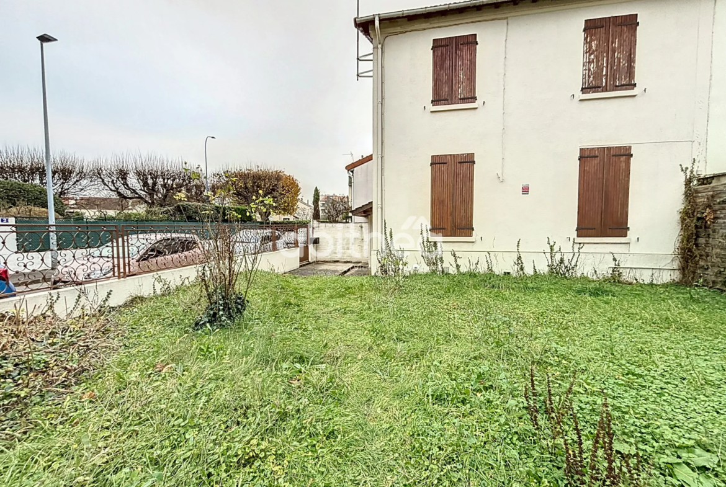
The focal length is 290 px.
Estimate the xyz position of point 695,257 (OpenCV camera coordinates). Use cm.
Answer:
(659, 28, 566)

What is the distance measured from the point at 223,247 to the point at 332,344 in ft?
6.77

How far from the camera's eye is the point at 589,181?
6.37 meters

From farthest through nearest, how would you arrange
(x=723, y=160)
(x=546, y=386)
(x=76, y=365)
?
1. (x=723, y=160)
2. (x=76, y=365)
3. (x=546, y=386)

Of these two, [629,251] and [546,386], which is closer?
[546,386]

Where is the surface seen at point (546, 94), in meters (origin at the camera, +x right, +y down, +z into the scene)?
(4.21, -3.40, 6.52)

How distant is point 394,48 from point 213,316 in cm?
736

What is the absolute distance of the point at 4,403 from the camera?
6.81 ft

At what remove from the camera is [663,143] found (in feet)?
19.9

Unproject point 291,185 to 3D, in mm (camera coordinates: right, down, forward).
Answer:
(-5827, -4733, 23406)

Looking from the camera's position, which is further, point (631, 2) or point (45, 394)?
point (631, 2)

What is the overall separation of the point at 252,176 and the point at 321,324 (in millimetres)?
17168

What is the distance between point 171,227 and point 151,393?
16.6 ft

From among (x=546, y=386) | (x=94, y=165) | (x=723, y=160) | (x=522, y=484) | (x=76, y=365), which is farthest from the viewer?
(x=94, y=165)

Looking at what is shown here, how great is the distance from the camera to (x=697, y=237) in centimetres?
568

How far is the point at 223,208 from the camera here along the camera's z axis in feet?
16.7

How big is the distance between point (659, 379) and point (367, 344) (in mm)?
2533

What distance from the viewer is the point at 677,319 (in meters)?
3.68

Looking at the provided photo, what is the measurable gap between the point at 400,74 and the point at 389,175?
8.36 ft

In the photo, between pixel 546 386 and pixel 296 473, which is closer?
pixel 296 473

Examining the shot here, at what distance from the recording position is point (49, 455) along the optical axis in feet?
5.62

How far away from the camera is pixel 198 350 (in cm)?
303

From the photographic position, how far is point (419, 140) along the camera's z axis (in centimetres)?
723
